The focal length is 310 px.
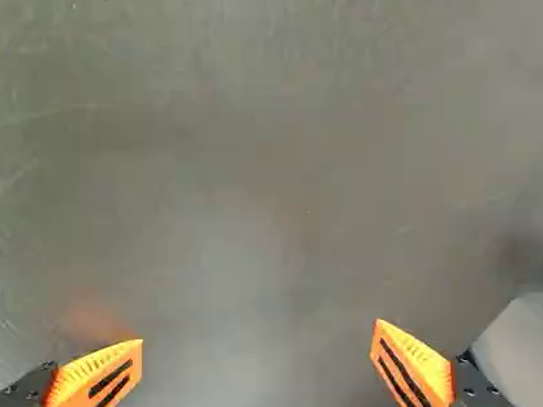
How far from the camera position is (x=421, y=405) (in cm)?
12.4

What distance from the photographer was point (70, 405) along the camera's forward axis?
0.343 feet

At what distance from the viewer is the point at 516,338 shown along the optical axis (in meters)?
0.999

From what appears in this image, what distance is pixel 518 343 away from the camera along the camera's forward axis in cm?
98.6

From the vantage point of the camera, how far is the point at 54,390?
10.3cm

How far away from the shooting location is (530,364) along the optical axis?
3.037 feet

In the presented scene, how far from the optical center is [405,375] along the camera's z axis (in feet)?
0.453
